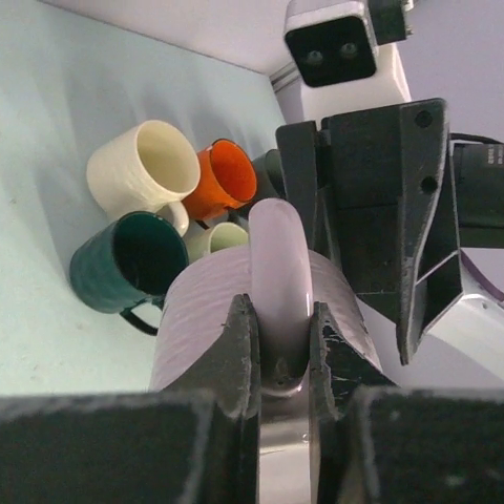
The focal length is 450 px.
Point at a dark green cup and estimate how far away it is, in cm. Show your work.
Pixel: (147, 259)
Edges: (106, 312), (152, 213)
Size in pixels = √((152 - 106)² + (312 - 213)²) = 109 px
True size ≈ 10.9 cm
Distance from the camera = focal length · true size / size in pixels = 450 · 10.9 / 109 = 45.0 cm
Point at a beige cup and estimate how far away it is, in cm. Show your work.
Pixel: (128, 179)
Edges: (89, 160), (197, 183)
Size in pixels = √((197 - 89)² + (183 - 160)²) = 110 px
True size ≈ 11.8 cm
Distance from the camera = focal length · true size / size in pixels = 450 · 11.8 / 110 = 48.3 cm
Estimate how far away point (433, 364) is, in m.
0.892
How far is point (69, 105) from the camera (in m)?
0.516
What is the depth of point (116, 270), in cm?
40.2
